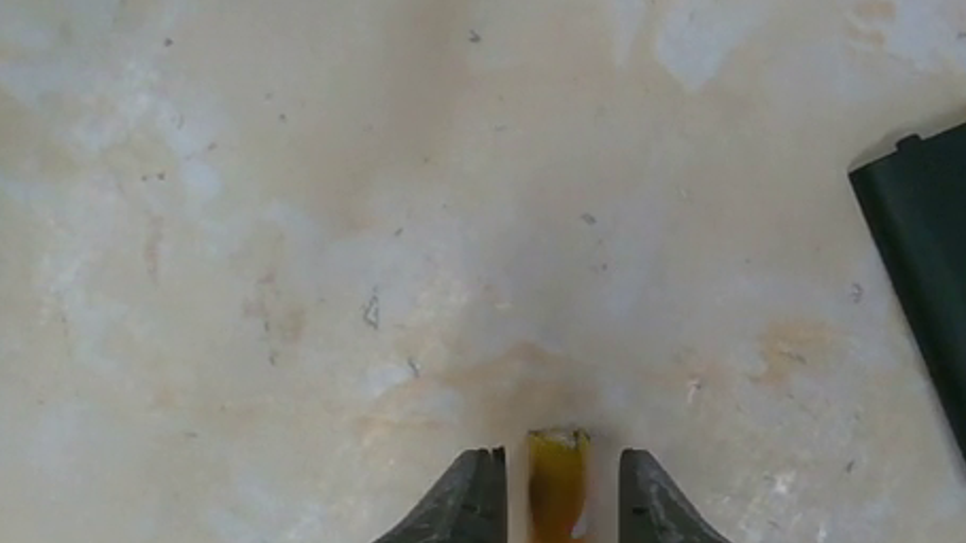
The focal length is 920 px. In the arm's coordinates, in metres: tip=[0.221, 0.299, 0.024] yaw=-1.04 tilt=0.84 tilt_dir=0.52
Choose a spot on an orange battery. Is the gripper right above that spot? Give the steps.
Orange battery: pixel (553, 446)
Spot straight below the gripper: (558, 460)
Gap right in the picture ≈ -0.001 m
Gap up in the picture ≈ 0.002 m
Picture right, in the arm's axes = (cos(yaw), sin(yaw)) = (cos(-1.04), sin(-1.04)) = (0.506, -0.862)
Picture up, in the arm's axes = (-sin(yaw), cos(yaw)) = (0.862, 0.506)
Move = gap right × picture right + gap up × picture up = -0.001 × (0.506, -0.862) + 0.002 × (0.862, 0.506) = (0.001, 0.002) m
Goal = tip + move = (0.221, 0.299) + (0.001, 0.002) = (0.222, 0.301) m
Length of the move = √(0.001² + 0.002²) = 0.002 m
Lined up (within 0.02 m)? 0.002 < 0.02, so yes
